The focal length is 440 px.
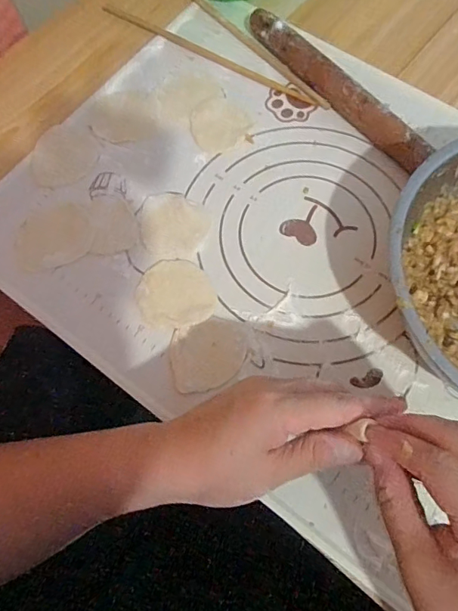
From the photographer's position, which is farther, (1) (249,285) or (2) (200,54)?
(2) (200,54)

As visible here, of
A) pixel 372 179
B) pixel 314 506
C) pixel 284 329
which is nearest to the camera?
pixel 314 506

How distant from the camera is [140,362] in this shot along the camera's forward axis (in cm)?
36.3

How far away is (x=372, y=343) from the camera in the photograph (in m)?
0.361

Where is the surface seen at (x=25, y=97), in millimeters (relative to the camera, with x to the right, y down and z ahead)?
(-211, -217, 458)

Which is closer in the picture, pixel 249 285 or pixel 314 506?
pixel 314 506

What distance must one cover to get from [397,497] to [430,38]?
47.7 cm

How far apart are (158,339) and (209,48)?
32.0 cm

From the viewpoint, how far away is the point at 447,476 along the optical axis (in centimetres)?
19.7

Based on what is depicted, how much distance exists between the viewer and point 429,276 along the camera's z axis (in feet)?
1.201

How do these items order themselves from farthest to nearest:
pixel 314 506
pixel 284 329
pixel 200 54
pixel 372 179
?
pixel 200 54
pixel 372 179
pixel 284 329
pixel 314 506

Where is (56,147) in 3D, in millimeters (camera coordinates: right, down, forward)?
(-169, -156, 434)

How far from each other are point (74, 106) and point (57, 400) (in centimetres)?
29.2

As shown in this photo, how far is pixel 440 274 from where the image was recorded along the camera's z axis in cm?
36.5

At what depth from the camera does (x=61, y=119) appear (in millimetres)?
446

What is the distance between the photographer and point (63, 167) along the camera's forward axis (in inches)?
16.73

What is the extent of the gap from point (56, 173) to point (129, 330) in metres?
0.176

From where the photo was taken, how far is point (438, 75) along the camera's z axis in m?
0.450

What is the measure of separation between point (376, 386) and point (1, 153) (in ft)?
1.346

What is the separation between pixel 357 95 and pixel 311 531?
0.371 metres

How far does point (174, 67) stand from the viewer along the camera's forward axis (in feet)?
1.512

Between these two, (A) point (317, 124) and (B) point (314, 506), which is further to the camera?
(A) point (317, 124)

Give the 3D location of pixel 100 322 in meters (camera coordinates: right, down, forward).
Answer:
(-0.108, 0.014, 0.376)
